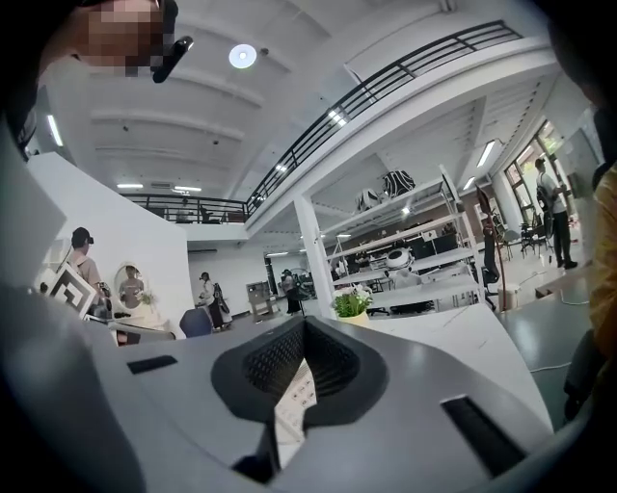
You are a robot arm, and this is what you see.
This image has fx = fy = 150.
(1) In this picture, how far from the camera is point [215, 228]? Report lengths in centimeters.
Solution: 363 cm
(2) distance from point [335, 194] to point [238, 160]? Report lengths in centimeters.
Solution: 447 cm
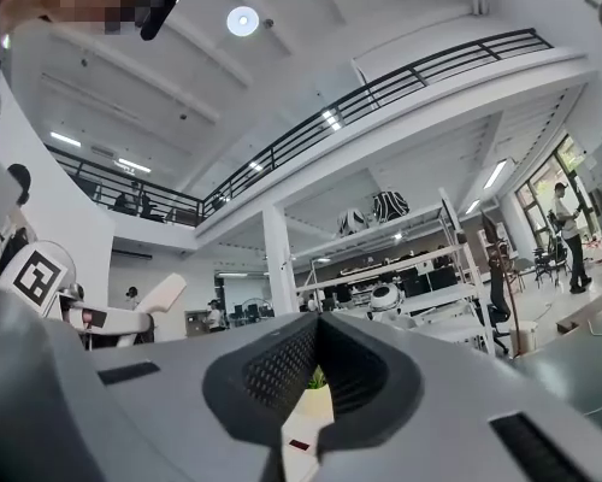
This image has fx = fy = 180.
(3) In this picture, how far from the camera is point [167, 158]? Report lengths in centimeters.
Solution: 553 cm
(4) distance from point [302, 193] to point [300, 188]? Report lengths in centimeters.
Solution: 11 cm
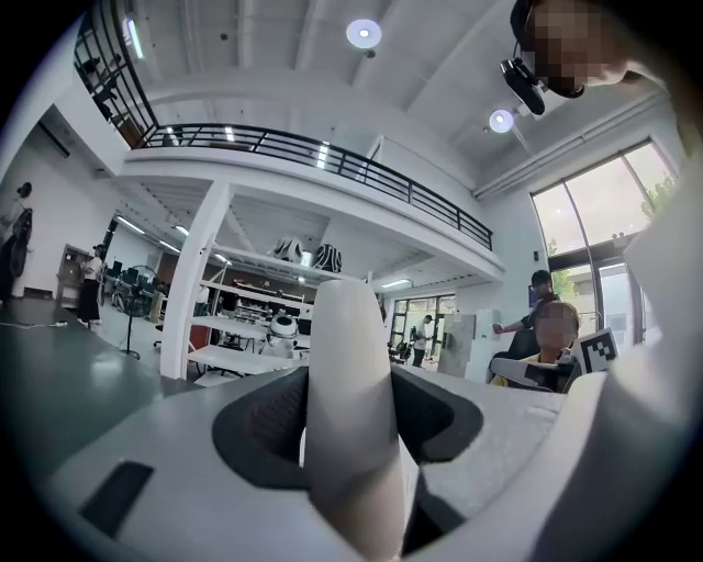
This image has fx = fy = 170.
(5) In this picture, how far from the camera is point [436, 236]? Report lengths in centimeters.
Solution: 236 cm
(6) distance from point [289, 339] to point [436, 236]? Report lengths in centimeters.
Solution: 249 cm
